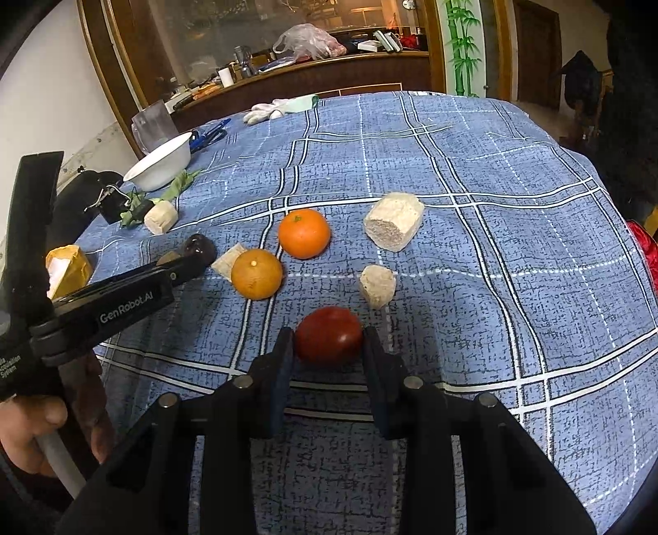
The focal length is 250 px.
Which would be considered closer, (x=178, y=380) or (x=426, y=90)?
(x=178, y=380)

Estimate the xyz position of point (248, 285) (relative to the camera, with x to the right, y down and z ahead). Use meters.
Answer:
(-0.046, 0.008, 0.146)

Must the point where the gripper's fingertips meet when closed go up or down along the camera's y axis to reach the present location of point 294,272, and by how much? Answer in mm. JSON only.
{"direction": "up", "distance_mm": 36}

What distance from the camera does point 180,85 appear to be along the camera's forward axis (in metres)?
0.85

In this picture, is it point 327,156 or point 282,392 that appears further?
point 327,156

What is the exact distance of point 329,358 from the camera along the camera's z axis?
0.342 ft

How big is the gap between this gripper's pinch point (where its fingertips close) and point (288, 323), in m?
0.03

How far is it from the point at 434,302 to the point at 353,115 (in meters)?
0.33

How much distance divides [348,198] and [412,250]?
7.8cm

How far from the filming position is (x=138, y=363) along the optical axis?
0.14 meters

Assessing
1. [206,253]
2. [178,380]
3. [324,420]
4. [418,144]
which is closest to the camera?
[324,420]

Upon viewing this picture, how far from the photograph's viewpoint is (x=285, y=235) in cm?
16.3

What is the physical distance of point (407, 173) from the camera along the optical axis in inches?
8.57

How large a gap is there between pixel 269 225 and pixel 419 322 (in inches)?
5.56

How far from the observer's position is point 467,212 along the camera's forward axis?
0.17 m

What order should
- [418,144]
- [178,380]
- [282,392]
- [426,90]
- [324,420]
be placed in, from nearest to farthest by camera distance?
[282,392] → [324,420] → [178,380] → [418,144] → [426,90]

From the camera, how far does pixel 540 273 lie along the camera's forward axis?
0.404ft

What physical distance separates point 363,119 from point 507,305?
0.33 m

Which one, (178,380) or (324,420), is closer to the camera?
(324,420)

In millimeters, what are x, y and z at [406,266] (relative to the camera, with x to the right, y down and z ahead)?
(50, -4, 153)

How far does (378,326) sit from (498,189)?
0.17 m

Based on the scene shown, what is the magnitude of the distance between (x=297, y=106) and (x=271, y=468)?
1.673 feet

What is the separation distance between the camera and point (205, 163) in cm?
35.4

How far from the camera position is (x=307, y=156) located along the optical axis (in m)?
0.28

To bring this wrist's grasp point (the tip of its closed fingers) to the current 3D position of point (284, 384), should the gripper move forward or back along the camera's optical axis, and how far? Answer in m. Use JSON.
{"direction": "back", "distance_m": 0.044}

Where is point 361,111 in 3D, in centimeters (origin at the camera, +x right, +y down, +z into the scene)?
(5.7, -25.7, 34.6)

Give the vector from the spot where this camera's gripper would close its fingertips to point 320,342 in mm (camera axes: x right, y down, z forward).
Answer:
(-3, -7, -25)
